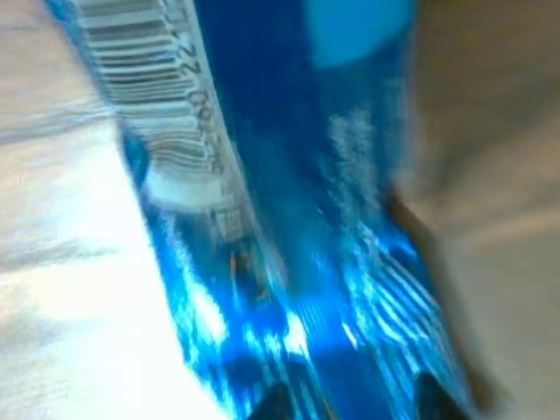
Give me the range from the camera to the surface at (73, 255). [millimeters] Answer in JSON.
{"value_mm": 123}
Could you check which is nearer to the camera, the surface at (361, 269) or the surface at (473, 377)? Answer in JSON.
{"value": "surface at (361, 269)"}
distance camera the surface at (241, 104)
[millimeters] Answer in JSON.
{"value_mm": 96}
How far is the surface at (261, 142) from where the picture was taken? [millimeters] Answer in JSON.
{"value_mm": 99}
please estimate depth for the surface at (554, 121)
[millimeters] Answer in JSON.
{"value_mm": 107}
